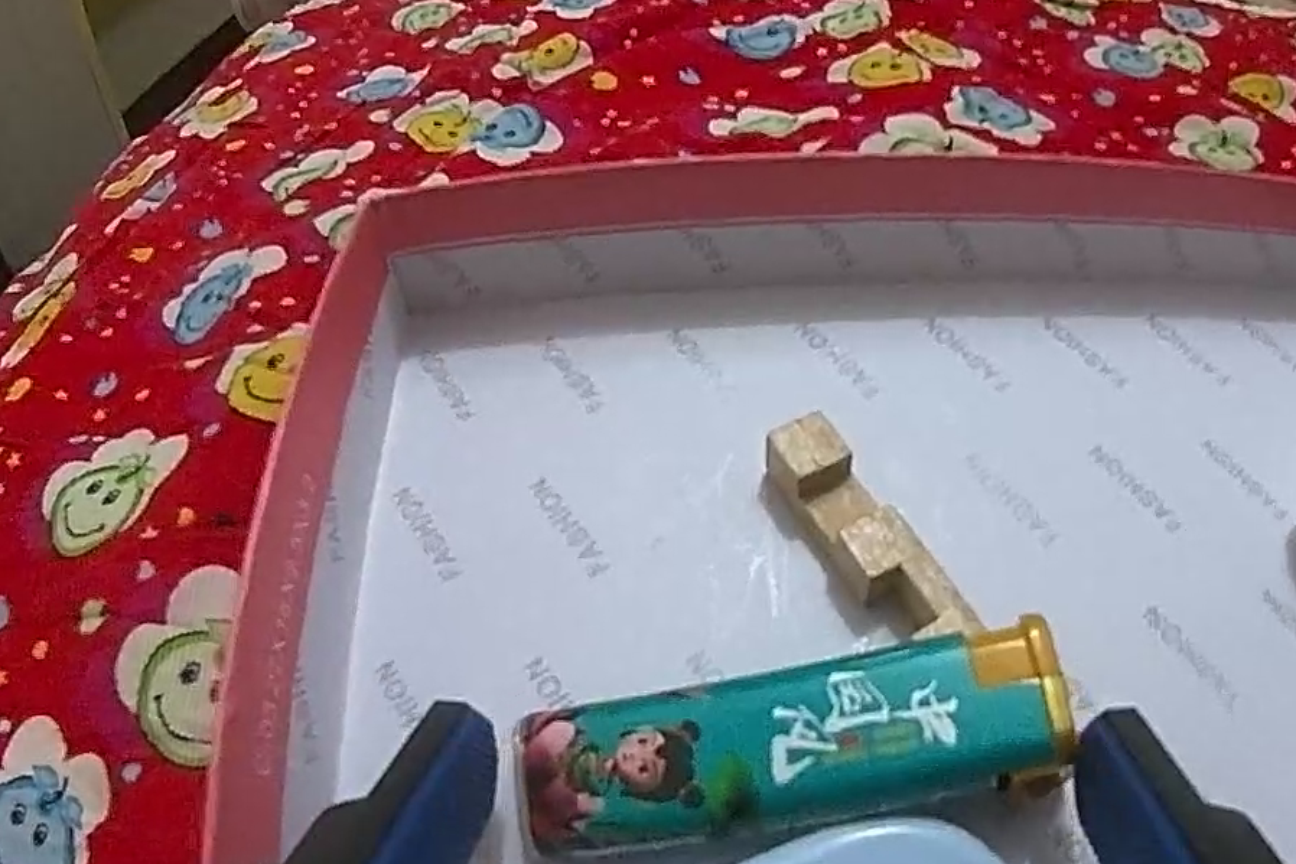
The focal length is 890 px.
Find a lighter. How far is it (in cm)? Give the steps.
Pixel: (790, 759)
Opposite edges: (780, 669), (811, 825)
Span in pixels = sqrt((811 - 780)^2 + (825 - 669)^2) = 159 px
Real span ≈ 2.2 cm
Distance from the camera = focal length * real span / span in pixels = 890 * 2.2 / 159 = 12.3 cm
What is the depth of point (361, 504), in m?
0.151
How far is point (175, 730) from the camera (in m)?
0.126
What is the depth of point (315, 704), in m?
0.125
